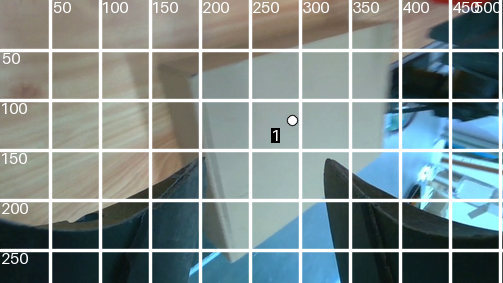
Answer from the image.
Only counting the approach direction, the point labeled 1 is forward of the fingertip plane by 9.2 centimetres.
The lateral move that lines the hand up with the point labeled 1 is 2.5 centimetres to the right.
